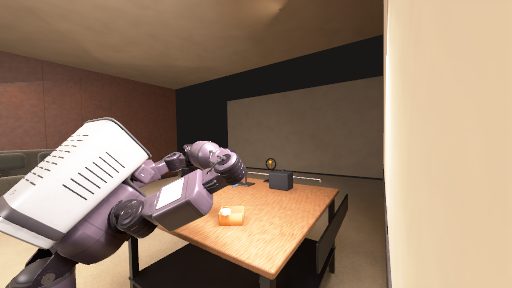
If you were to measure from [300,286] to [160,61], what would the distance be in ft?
15.352

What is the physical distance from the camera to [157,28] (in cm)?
293.7

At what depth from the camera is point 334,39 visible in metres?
3.382

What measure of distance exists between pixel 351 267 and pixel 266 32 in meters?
3.371

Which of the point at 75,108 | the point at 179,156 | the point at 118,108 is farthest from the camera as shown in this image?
the point at 118,108

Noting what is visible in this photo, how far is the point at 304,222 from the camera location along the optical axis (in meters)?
1.093

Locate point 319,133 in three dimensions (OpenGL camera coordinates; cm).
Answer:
(219.9, 36.4, -656.2)

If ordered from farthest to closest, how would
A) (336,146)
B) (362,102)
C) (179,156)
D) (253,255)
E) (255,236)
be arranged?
(336,146) > (362,102) > (179,156) > (255,236) > (253,255)

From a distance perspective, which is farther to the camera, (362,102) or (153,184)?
(362,102)

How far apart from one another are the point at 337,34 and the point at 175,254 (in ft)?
12.654

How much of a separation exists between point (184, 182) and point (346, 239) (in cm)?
239.8

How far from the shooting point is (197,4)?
2432mm

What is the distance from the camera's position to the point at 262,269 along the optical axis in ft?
2.357

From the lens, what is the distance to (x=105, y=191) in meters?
0.688

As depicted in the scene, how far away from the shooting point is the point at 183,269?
150.3 centimetres

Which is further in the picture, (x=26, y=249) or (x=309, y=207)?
(x=26, y=249)

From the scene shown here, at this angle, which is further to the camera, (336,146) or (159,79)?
(336,146)

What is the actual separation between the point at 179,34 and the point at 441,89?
3.789m

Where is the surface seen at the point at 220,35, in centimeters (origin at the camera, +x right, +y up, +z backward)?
(-59.5, 181.7, -317.4)

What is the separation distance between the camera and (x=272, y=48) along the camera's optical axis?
12.058 feet

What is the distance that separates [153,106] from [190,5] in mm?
4228

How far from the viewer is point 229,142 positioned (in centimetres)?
885.5

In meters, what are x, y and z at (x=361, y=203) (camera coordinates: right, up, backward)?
(1.984, -1.119, -3.563)
